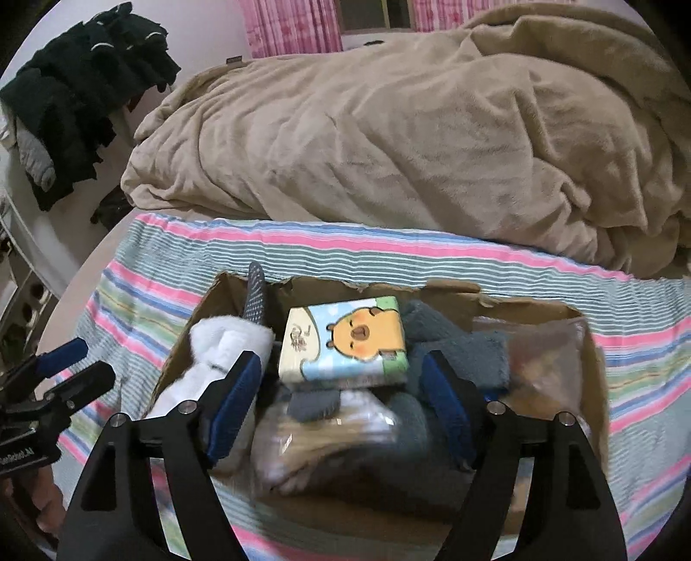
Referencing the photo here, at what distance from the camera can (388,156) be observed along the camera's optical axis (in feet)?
0.770

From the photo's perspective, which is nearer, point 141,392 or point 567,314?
point 567,314

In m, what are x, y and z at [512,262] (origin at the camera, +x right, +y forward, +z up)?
(0.153, 0.204, 0.019)

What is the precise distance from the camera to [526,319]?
5.08 inches

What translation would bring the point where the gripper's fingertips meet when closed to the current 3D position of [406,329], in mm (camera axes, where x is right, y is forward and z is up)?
(35, 17, 10)

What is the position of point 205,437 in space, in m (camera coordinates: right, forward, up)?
(-0.041, 0.063, -0.047)

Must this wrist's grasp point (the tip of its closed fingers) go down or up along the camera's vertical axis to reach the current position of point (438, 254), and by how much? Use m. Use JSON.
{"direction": "up", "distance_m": 0.062}

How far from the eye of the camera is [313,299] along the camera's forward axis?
0.559 ft

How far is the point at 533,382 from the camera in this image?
9.5 centimetres

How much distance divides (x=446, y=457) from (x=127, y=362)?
1.001 ft

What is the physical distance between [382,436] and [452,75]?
30.9 cm

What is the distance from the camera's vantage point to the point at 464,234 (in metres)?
0.231

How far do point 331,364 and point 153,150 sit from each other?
558mm

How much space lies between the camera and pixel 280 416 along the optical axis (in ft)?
0.395

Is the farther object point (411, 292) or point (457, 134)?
point (457, 134)

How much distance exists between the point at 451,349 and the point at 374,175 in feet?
0.618

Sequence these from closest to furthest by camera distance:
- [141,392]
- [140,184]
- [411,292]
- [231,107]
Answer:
[411,292], [141,392], [231,107], [140,184]

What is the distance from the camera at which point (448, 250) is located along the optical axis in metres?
0.222

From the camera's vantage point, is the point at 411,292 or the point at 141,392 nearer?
the point at 411,292

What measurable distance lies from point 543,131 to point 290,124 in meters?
0.292

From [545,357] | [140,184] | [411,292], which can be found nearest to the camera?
[545,357]

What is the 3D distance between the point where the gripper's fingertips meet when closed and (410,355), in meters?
0.040

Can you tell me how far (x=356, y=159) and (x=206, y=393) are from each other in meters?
0.244

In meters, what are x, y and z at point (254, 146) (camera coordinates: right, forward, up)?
(-0.116, 0.307, 0.183)

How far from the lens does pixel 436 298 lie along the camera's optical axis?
0.141m

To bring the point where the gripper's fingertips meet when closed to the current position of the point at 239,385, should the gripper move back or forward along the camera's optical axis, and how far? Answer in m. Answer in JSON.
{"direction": "back", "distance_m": 0.040}

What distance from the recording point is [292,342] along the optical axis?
13.6cm
